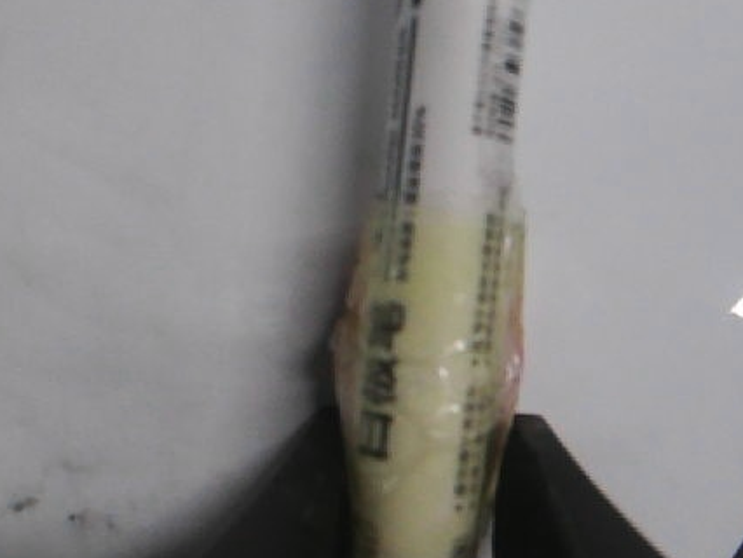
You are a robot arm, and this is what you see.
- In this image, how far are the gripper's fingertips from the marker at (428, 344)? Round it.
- About 3 centimeters.
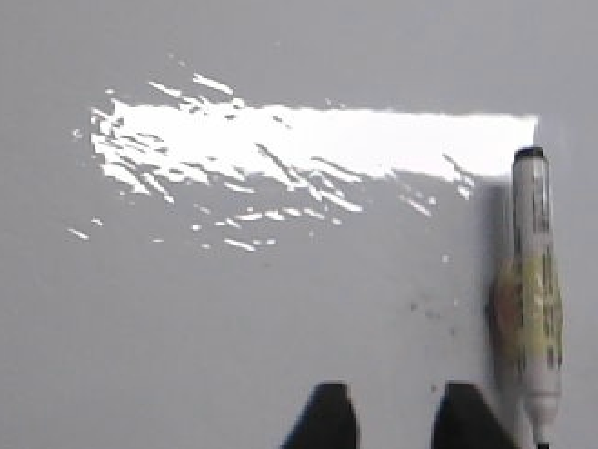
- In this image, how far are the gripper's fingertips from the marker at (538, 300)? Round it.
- About 24 centimeters.
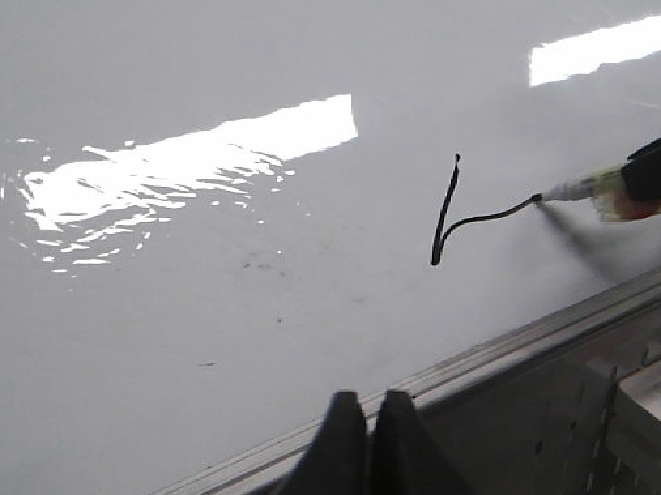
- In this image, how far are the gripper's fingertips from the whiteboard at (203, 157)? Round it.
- About 26 centimeters.
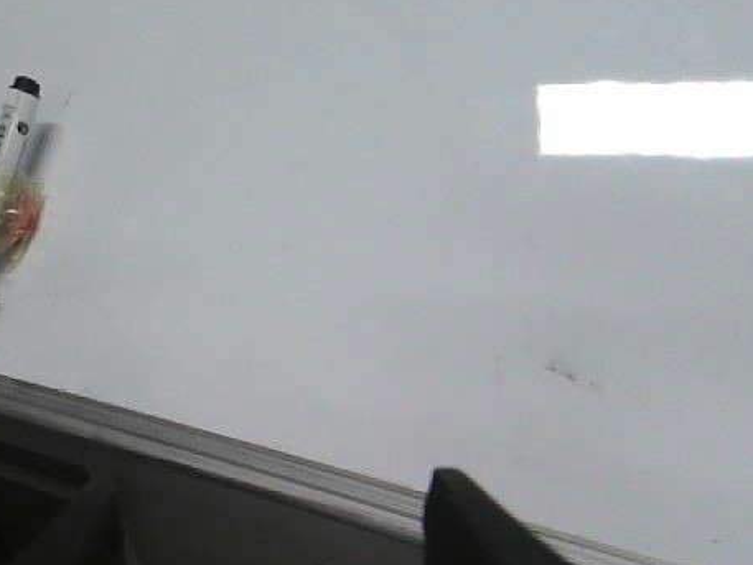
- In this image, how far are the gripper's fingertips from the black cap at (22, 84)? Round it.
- About 36 centimeters.
